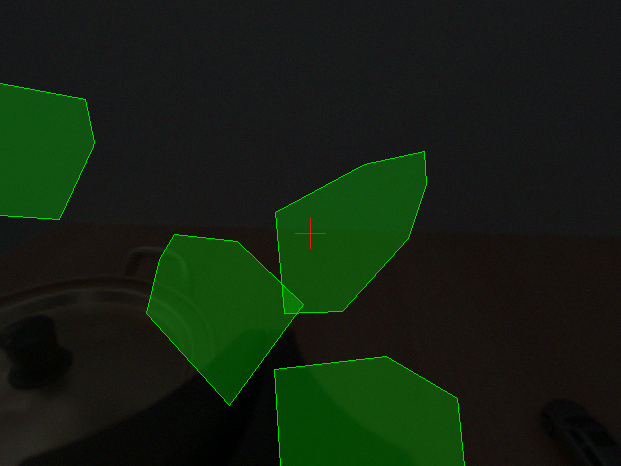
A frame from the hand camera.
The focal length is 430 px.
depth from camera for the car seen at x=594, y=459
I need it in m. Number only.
0.224
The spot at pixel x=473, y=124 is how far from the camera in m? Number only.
0.441
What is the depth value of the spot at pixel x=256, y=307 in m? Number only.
0.372
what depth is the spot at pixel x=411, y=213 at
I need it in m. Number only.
0.494
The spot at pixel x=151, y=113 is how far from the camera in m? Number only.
0.453
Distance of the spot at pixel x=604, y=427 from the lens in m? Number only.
0.238
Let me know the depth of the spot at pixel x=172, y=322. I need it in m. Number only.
0.248
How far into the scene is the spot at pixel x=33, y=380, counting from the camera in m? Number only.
0.205
